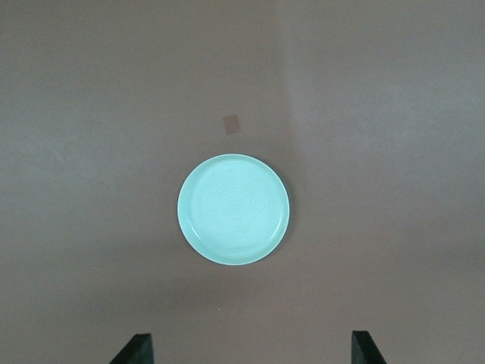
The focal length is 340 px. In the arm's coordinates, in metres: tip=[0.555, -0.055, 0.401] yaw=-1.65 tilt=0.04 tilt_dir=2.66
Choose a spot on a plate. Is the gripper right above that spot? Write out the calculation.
Plate: pixel (233, 198)
Where the gripper would land: (273, 218)
Error right in the image ≈ -0.067 m
Error up in the image ≈ 0.034 m
Image right, in the arm's axes = (cos(yaw), sin(yaw)) = (cos(-1.65), sin(-1.65)) = (-0.079, -0.997)
Image up, in the arm's axes = (-sin(yaw), cos(yaw)) = (0.997, -0.079)
Move = error right × image right + error up × image up = -0.067 × (-0.079, -0.997) + 0.034 × (0.997, -0.079) = (0.039, 0.064) m
Goal = tip + move = (0.555, -0.055) + (0.039, 0.064) = (0.594, 0.009) m
Length of the move = √(0.039² + 0.064²) = 0.075 m
Lined up (within 0.02 m)? 0.075 ≥ 0.02, so no
